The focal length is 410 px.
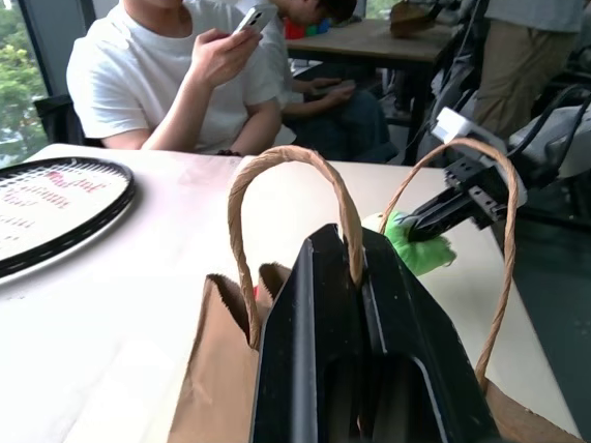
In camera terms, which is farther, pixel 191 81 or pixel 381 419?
pixel 191 81

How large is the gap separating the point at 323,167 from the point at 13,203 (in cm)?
59.6

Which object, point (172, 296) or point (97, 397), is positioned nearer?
point (97, 397)

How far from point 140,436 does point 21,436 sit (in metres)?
0.084

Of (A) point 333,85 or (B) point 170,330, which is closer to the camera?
(B) point 170,330

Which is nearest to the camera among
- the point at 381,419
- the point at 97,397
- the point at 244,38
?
the point at 381,419

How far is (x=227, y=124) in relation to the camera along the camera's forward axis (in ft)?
3.132

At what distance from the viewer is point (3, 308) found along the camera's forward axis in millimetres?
397

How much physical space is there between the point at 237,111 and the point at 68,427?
0.809m

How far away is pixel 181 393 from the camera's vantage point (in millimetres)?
321

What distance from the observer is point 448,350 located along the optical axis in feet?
0.211

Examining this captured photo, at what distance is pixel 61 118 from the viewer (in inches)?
34.45

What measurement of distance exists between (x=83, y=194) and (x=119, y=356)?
0.299 meters

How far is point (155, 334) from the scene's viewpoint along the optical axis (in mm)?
376

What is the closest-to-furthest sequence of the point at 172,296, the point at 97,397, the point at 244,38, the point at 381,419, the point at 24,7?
the point at 381,419
the point at 97,397
the point at 172,296
the point at 244,38
the point at 24,7

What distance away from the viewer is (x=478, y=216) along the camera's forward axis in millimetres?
352

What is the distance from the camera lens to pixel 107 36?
801 millimetres

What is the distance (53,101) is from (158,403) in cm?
79.2

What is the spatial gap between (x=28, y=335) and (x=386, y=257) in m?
0.403

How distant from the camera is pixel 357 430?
67 millimetres

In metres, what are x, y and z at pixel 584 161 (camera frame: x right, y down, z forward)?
(0.252, -0.052, 0.342)

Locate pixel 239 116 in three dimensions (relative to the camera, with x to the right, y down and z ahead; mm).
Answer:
(-133, -255, 990)

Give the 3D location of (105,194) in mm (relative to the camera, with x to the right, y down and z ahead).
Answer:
(-262, -38, 570)
